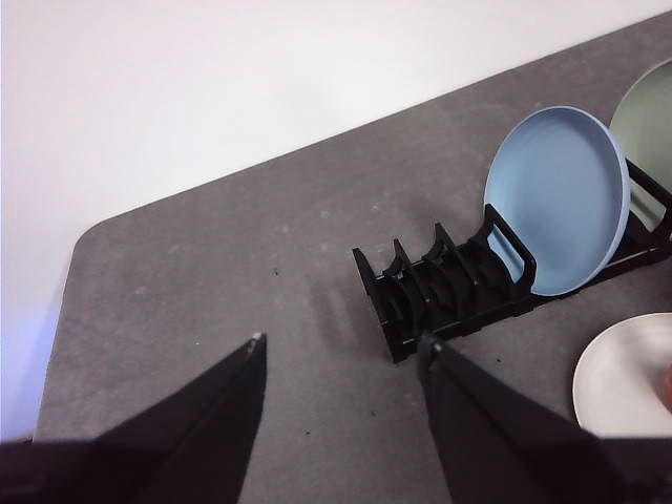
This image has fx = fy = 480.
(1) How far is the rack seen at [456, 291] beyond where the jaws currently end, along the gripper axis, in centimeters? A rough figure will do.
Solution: roughly 39 cm
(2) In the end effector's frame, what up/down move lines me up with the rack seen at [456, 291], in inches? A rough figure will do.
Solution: 6 in down
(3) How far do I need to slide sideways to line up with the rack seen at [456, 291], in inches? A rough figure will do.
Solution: 5 in right
